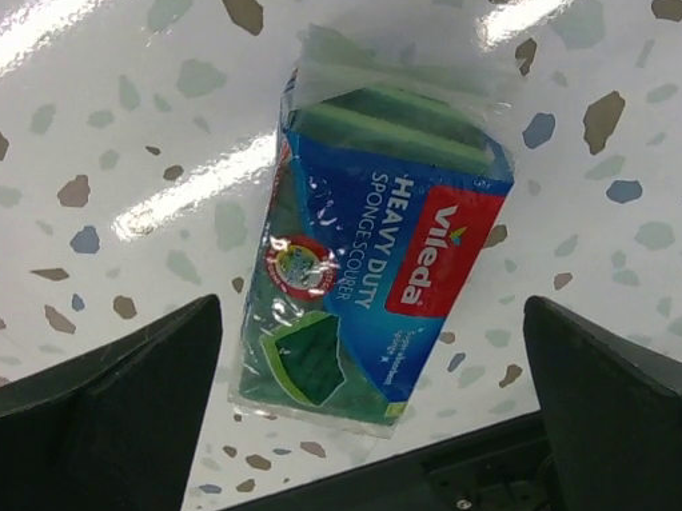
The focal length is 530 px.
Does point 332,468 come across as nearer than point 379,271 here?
No

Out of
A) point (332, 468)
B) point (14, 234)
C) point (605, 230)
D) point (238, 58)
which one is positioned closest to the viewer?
point (238, 58)

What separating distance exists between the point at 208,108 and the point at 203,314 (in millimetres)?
108

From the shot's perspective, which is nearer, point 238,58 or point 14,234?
point 238,58

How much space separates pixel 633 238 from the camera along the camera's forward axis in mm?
236

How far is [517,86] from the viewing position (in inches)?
7.84

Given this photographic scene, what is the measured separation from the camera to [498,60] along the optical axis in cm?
19.4

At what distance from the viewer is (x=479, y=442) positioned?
0.325 metres

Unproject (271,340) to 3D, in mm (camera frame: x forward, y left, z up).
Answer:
(194, 25, -31)

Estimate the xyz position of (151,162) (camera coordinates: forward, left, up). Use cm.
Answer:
(22.9, 8.1, 4.0)

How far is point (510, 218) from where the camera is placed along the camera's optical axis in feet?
0.766

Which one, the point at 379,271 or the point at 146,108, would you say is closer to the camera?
the point at 379,271

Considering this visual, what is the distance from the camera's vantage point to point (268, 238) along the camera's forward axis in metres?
0.171

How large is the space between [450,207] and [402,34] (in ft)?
0.249

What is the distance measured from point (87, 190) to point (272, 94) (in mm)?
97

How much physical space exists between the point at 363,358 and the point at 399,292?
0.034 m

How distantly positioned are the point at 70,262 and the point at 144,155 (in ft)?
0.249

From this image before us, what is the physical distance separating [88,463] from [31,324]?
24.0 cm

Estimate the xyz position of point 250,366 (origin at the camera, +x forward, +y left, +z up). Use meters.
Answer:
(0.205, 0.035, -0.043)

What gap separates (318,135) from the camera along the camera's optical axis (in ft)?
0.494

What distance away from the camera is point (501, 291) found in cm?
25.9

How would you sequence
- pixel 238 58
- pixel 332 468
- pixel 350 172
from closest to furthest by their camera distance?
pixel 350 172, pixel 238 58, pixel 332 468

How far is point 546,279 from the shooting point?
25.2 centimetres
